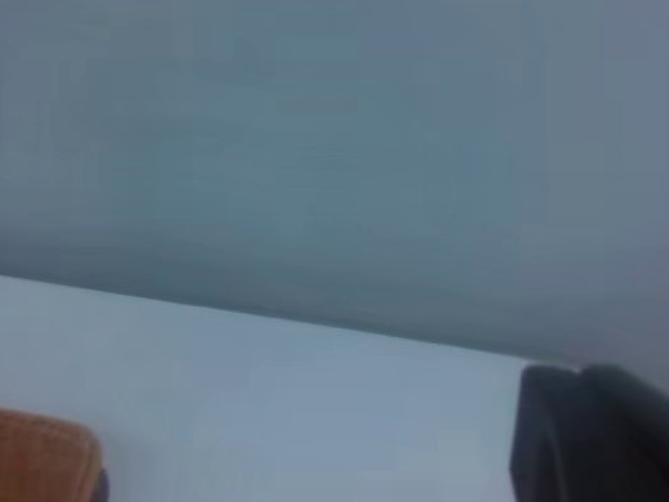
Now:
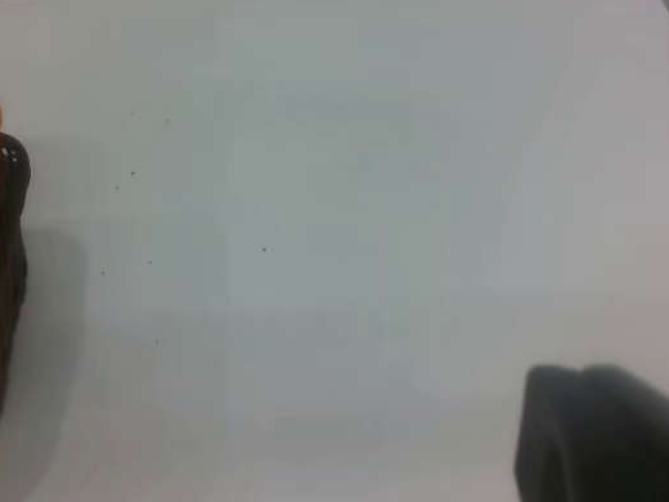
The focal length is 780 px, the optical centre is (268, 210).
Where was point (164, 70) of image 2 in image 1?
[192, 412]
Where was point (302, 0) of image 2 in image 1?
[312, 371]
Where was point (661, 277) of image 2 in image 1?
out of view
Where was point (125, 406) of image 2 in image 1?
out of view
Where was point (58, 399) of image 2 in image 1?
out of view
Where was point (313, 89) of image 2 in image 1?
[301, 459]
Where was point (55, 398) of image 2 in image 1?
out of view
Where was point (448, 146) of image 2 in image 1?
out of view
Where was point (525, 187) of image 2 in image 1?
out of view
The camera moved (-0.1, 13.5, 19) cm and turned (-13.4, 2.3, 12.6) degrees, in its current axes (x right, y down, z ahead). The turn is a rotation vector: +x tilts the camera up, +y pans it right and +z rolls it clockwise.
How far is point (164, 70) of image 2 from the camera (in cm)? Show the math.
Match in image 1: (192, 412)
Lens distortion: small
Corrected for the turn = (192, 412) rotated by (13.4, -2.3, -12.6) degrees = (188, 242)
Parallax in y = 242 - 70 = 172 px
Pixels from centre = 242 - 210 = 32 px
Depth = (focal length * move down - pixels from centre * move ahead) / parallax = (780 * 13.5 - 32 * 19) / 172 = (10530 - 608) / 172 = 9922 / 172 = 57.7 cm
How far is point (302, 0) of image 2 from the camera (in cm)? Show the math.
Match in image 1: (312, 371)
Lens distortion: small
Corrected for the turn = (312, 371) rotated by (13.4, -2.3, -12.6) degrees = (294, 178)
Parallax in y = 178 - 0 = 178 px
Pixels from centre = 178 - 210 = -32 px
Depth = (focal length * move down - pixels from centre * move ahead) / parallax = (780 * 13.5 - (-32) * 19) / 178 = (10530 - (-608)) / 178 = 11138 / 178 = 62.6 cm
